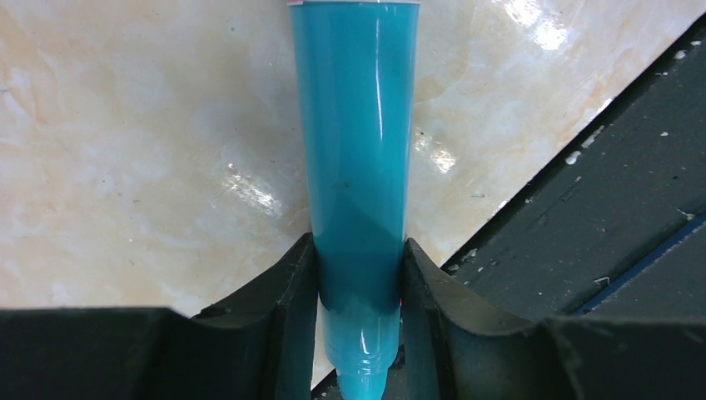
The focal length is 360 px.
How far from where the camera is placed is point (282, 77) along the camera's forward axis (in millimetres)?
124

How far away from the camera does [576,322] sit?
0.107 feet

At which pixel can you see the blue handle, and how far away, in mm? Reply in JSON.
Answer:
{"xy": [357, 167], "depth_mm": 103}

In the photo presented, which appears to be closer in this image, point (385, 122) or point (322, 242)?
point (385, 122)

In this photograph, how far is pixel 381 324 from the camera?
13.4cm

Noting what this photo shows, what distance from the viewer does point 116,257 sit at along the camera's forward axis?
0.154m

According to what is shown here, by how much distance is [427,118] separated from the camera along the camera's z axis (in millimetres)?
131

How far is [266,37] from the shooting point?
0.119m

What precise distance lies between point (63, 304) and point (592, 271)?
0.239 m

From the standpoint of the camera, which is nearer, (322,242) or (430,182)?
(322,242)

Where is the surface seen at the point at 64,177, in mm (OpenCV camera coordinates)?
(-114, -9, 138)

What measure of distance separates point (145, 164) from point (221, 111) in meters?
0.038

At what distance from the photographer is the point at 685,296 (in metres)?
0.162

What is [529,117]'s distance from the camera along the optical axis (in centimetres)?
13.1

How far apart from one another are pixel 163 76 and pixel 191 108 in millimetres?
14

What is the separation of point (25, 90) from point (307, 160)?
0.105m

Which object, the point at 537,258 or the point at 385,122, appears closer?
the point at 385,122

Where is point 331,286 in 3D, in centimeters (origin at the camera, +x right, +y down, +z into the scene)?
(-1.0, 3.0, 12.7)
